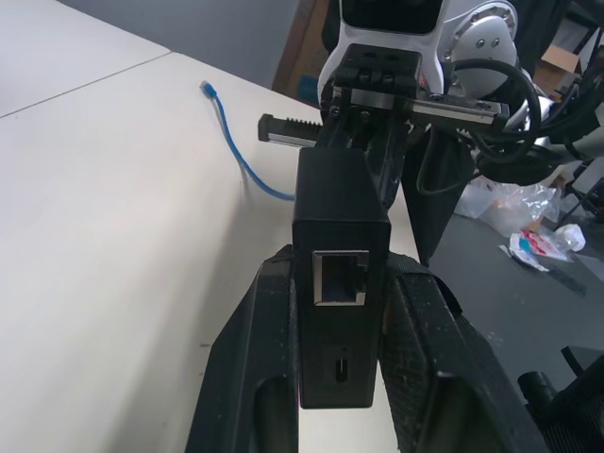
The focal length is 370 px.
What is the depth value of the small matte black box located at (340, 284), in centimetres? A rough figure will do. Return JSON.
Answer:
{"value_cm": 8}
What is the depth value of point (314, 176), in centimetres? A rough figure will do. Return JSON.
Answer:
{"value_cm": 9}
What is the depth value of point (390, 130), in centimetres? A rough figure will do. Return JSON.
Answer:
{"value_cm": 16}
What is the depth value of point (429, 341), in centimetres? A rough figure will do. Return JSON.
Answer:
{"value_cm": 6}
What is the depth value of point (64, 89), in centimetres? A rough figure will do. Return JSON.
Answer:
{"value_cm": 37}
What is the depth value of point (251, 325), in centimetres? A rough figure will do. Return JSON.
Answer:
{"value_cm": 7}
